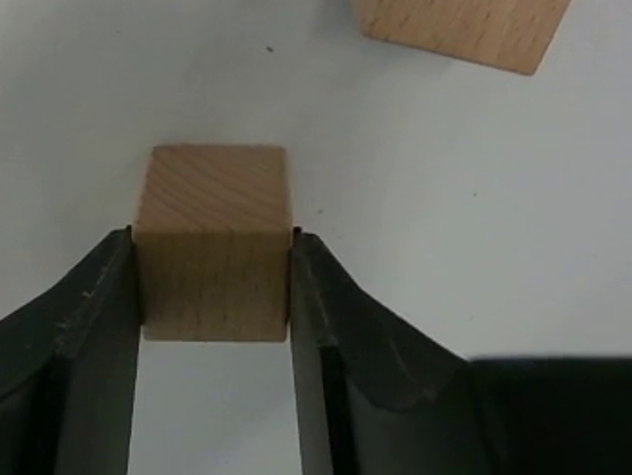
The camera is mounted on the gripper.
Q: Distance of the point at x=474, y=126 from the lens?
A: 15.2 centimetres.
Q: Given the point at x=17, y=190 and the point at x=168, y=243, return the one closer to the camera.
A: The point at x=168, y=243.
Q: Report the depth value at the point at x=278, y=152.
A: The point at x=278, y=152 sits about 15.0 centimetres away.
Q: The point at x=587, y=276 is it farther from camera than the point at x=402, y=117? (Y/N)
A: Y.
Q: What's the straight distance from the point at x=474, y=126 over to the point at x=168, y=243?
A: Approximately 6.8 centimetres.
